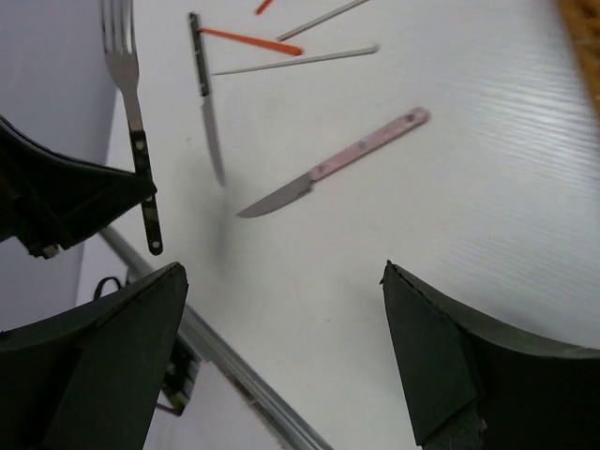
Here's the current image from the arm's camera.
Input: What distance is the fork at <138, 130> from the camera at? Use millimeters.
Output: 299 millimeters
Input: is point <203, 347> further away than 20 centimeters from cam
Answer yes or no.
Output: yes
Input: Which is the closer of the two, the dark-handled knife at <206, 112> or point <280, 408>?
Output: point <280, 408>
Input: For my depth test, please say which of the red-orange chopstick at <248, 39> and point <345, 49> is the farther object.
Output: the red-orange chopstick at <248, 39>
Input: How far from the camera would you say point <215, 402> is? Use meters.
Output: 0.458 meters
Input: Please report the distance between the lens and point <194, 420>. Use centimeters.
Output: 49.0 centimeters
